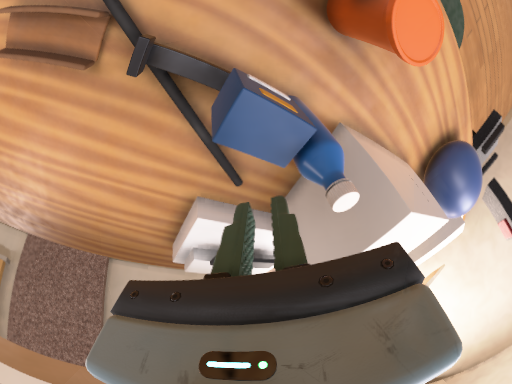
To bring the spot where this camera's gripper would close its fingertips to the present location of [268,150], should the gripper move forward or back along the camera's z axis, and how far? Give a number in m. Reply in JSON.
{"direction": "forward", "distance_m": 0.051}

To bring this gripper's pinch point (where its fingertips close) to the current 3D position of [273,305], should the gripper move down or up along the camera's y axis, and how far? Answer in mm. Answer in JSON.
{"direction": "down", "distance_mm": 18}

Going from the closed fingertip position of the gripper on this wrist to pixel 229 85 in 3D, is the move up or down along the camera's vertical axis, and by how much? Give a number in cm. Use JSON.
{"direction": "up", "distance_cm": 12.5}

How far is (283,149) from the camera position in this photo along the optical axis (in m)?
0.206

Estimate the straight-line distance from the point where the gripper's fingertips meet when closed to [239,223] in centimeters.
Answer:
3.5

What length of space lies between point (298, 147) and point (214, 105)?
0.359ft

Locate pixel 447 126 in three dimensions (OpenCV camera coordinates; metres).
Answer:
(0.597, -0.204, 0.400)

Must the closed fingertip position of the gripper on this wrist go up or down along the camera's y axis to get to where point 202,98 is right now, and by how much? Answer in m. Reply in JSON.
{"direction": "up", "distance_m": 0.155}

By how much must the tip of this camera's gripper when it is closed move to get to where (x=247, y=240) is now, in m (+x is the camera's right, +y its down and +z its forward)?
(-0.010, 0.013, -0.040)

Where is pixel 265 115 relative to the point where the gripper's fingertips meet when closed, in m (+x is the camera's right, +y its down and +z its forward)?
(0.003, -0.083, 0.020)

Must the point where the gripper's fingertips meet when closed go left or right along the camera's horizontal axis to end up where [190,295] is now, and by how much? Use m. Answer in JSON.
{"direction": "left", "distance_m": 0.027}

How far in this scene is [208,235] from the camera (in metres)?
0.445

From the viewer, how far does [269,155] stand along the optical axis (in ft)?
0.684

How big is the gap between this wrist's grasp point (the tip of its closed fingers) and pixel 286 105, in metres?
0.107

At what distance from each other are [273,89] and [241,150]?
8.4 cm

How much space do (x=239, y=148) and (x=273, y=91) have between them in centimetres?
8.1

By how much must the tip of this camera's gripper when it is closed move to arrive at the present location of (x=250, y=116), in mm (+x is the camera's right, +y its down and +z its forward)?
(-10, -81, 18)

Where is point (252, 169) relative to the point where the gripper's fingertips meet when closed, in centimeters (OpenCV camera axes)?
(-1.2, -5.9, 25.1)

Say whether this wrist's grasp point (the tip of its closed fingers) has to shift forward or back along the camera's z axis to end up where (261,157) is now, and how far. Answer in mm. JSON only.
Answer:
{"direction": "forward", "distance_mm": 57}

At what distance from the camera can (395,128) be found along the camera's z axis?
0.382 meters
